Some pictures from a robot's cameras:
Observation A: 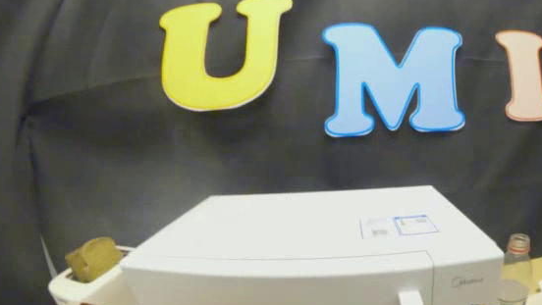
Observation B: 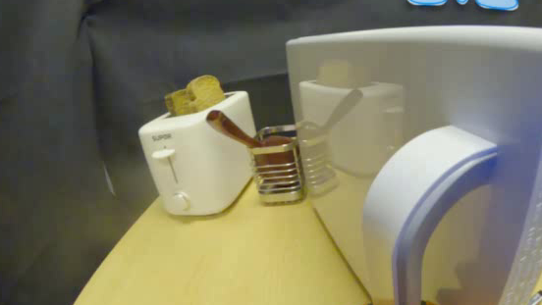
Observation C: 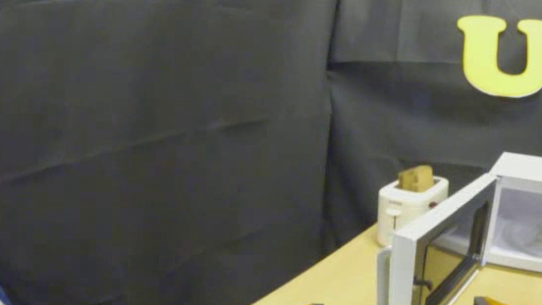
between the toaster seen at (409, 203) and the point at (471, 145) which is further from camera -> point at (471, 145)
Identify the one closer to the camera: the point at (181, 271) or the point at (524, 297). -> point at (524, 297)
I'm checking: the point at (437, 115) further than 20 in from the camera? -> Yes.
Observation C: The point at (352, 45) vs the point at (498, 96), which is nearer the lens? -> point at (498, 96)
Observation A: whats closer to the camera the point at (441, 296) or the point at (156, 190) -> point at (441, 296)
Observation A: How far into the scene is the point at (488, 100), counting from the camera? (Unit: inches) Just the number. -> 27.5
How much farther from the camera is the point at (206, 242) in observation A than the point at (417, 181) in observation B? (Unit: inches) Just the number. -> 12.3
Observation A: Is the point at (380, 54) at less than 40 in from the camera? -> Yes.
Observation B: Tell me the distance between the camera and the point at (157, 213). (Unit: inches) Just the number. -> 22.9
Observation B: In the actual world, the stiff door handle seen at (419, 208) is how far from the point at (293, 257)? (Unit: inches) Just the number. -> 13.2
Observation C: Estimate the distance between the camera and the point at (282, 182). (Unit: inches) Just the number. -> 45.2
